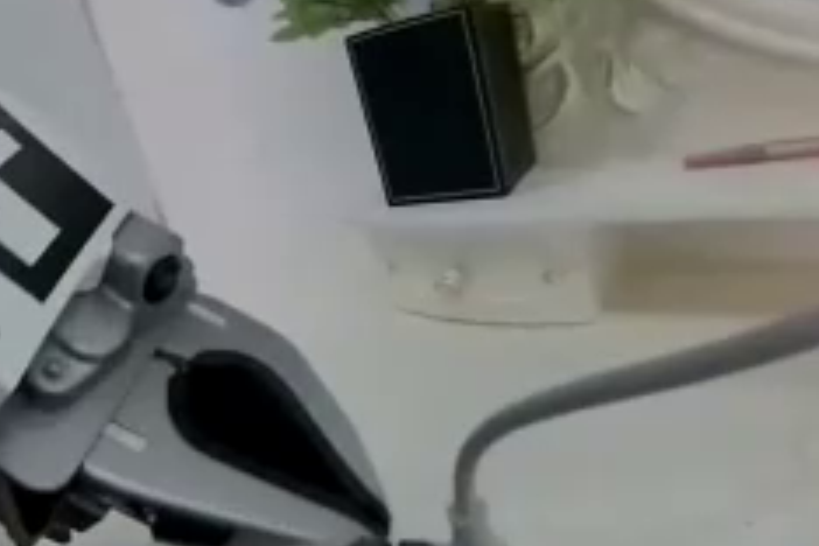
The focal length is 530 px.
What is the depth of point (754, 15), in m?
0.277
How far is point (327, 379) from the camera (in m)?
0.376
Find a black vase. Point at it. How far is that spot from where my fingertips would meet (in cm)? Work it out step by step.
Where the fingertips would meet: pixel (357, 532), depth ≈ 10.7 cm
Black vase: pixel (439, 99), depth ≈ 31.8 cm
Forward = object depth − fingertip depth = 31.8 − 10.7 = 21.1 cm
Right of the fingertips ≈ 3.7 cm
Down from the fingertips ≈ -16.8 cm
Straight-line distance = √(forward² + right² + down²) = √(21.1² + 3.7² + (-16.8)²) = 27.2 cm
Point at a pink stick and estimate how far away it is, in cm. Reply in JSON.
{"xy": [775, 148], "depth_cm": 27.9}
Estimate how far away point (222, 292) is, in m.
0.941
